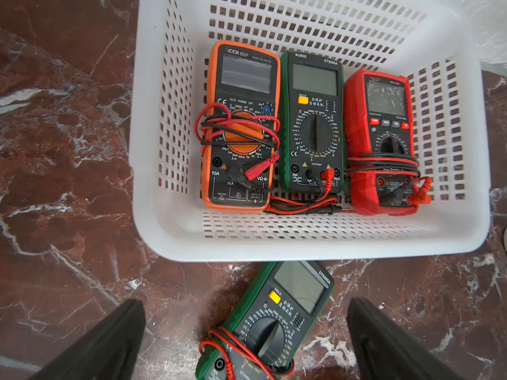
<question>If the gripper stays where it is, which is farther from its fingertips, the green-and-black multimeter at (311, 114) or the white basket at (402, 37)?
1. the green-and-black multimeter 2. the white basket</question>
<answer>2</answer>
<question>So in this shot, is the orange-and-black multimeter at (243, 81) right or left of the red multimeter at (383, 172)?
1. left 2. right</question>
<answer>1</answer>
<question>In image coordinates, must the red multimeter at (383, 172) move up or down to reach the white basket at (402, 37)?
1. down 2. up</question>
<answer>2</answer>
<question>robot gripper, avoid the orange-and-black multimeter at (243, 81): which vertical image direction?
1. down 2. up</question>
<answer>1</answer>
